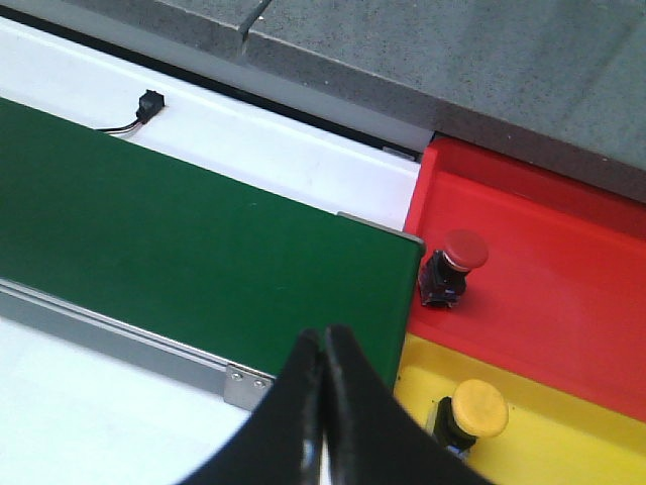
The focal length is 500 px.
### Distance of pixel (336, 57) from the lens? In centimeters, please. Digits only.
51.1

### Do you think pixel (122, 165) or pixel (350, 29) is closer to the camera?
pixel (122, 165)

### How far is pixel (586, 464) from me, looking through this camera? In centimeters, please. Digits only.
39.5

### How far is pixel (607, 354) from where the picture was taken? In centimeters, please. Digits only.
46.1

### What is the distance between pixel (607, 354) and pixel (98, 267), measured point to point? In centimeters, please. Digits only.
44.2

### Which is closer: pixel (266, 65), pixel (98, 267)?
pixel (98, 267)

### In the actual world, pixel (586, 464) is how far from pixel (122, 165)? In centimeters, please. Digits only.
44.1

